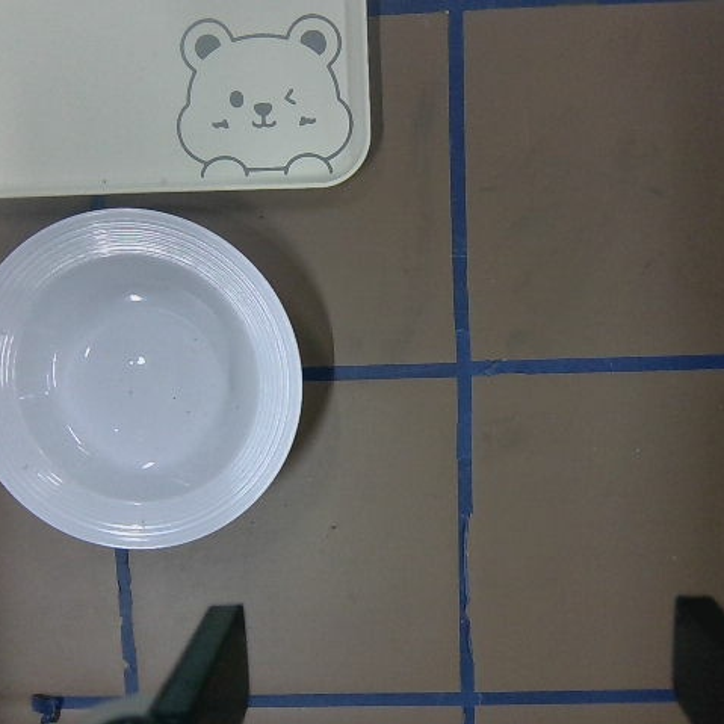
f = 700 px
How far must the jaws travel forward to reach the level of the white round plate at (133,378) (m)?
0.324
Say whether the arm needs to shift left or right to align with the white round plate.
left
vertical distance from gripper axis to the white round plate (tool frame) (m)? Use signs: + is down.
-0.018
